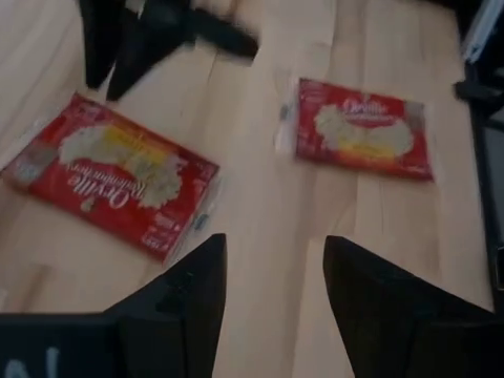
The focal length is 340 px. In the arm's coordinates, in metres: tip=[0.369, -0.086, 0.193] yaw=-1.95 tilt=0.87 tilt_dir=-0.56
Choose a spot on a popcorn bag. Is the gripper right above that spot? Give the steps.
Popcorn bag: at (97, 166)
Going straight down, the gripper lands at: (212, 328)
Gap right in the image ≈ -0.111 m
Gap up in the image ≈ 0.130 m
Image right, in the arm's axes = (cos(yaw), sin(yaw)) = (cos(-1.95), sin(-1.95)) = (-0.370, -0.929)
Image up, in the arm's axes = (-sin(yaw), cos(yaw)) = (0.929, -0.370)
Move = gap right * image right + gap up * image up = -0.111 * (-0.370, -0.929) + 0.130 * (0.929, -0.370) = (0.162, 0.055) m
New position = tip + move = (0.369, -0.086) + (0.162, 0.055) = (0.531, -0.031) m
Distance to move = sqrt(0.162^2 + 0.055^2) = 0.171 m
Lined up (within 0.02 m)? 0.171 >= 0.02, so no
